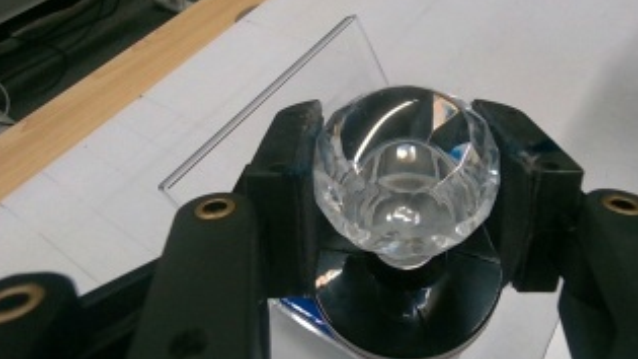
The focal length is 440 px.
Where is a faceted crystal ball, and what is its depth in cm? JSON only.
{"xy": [406, 165], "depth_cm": 8.9}
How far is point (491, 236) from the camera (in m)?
0.104
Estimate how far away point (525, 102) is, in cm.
31.9
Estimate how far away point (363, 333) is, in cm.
9.9
